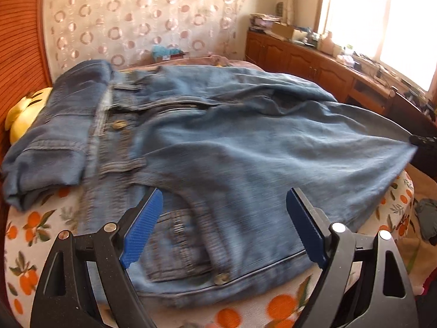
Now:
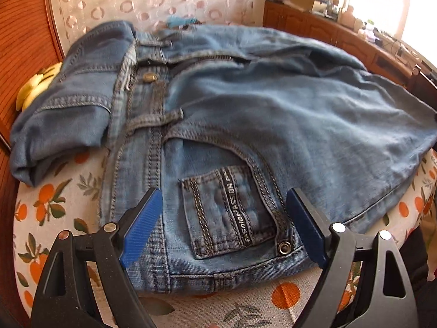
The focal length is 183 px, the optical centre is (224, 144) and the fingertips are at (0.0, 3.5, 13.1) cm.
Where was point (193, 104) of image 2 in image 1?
[153, 153]
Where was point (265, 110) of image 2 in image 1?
[214, 159]
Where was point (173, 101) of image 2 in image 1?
[138, 149]
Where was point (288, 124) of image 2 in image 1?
[235, 172]
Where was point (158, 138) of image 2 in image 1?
[123, 183]
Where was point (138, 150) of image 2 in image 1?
[107, 192]
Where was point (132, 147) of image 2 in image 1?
[102, 188]
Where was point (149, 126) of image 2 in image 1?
[116, 171]
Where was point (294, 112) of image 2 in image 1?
[243, 159]
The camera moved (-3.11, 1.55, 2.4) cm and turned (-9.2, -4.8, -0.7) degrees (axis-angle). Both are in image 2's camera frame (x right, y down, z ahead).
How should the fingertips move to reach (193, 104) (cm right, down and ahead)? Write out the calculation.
Match in image 1: (153, 153)
Lens distortion: too large to triangulate
Depth by eye ≈ 16.4 cm
Right of the camera ≈ -2.9 cm
Down from the camera ≈ -3.7 cm
From the fingertips = (right, down, depth) - fingertips = (-2.9, -3.7, 16.4) - (0.0, 3.5, 13.1) = (-2.9, -7.2, 3.3) cm
Between the fingers? no
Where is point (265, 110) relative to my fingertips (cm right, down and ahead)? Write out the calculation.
Match in image 1: (214, 159)
Lens distortion: small
Corrected for the turn = (214, 159) rotated by (9.2, 4.8, 0.7) degrees = (229, 130)
Disparity in x = 229 - 265 = -36 px
Pixels from centre = 229 - 224 = 5 px
Depth = (focal length · move right - pixels from centre · move ahead) / disparity = (183 · (-3.11) - 5 · 2.4) / (-36) = (-569.13 - 12) / (-36) = -581.13 / (-36) = 16.1 cm
Right of the camera ≈ 3.8 cm
Down from the camera ≈ -3.1 cm
From the fingertips = (right, down, depth) - fingertips = (3.8, -3.1, 16.1) - (0.0, 3.5, 13.1) = (3.8, -6.6, 3.0) cm
Between the fingers? no
